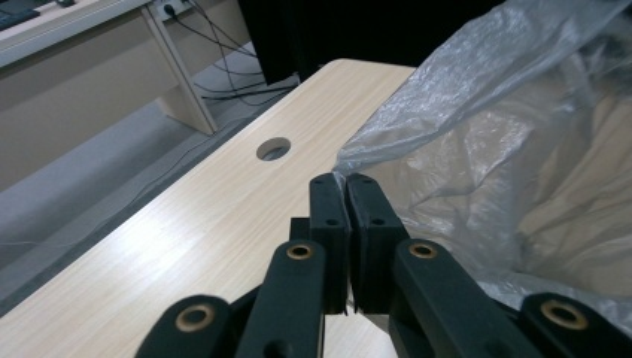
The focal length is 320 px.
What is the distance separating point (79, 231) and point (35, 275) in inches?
8.96

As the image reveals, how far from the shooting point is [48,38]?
3.795 ft

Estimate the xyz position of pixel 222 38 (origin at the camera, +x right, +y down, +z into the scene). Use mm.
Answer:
(-458, -697, 1587)

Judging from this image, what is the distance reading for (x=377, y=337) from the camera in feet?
0.802

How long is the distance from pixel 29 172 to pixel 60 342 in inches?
52.41

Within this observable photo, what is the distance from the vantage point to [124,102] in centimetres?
144.1

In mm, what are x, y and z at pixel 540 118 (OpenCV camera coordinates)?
(100, -27, 143)

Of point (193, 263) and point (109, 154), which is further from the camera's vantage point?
point (109, 154)

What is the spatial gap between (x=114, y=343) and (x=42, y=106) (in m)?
1.345

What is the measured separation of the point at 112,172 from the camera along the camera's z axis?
1.790 metres

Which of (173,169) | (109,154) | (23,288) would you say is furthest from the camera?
(109,154)

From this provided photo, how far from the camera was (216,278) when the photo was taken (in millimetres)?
316

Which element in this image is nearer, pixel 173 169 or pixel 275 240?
pixel 275 240

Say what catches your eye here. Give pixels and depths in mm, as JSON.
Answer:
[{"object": "bag liner", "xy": [483, 149], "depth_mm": 145}]

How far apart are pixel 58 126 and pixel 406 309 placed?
163.4 cm

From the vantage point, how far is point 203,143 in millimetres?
1784

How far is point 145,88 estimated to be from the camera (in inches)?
58.33

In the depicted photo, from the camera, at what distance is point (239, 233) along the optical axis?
351 mm
